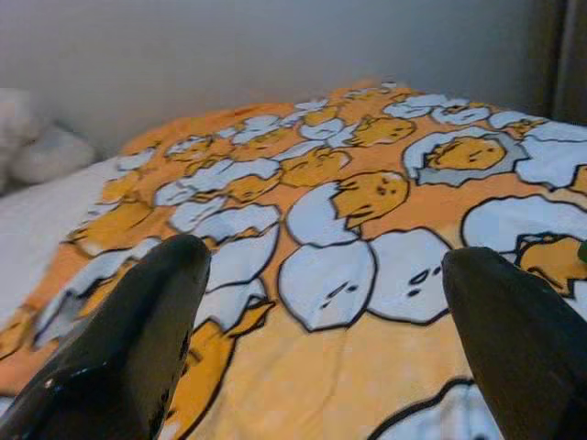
### Taking 47 inches as the threshold, is the surface at column 199, row 203 beyond it from the camera? Yes or no?
No.

### Taking 30 inches as the threshold, is the surface at column 412, row 323 beyond it from the camera? Yes or no?
No.

### Taking 6 inches as the threshold, is the surface at column 512, row 317 beyond it from the camera? Yes or no?
No.

### Taking 20 inches as the threshold, is the surface at column 224, row 423 beyond it from the camera? Yes or no?
No.

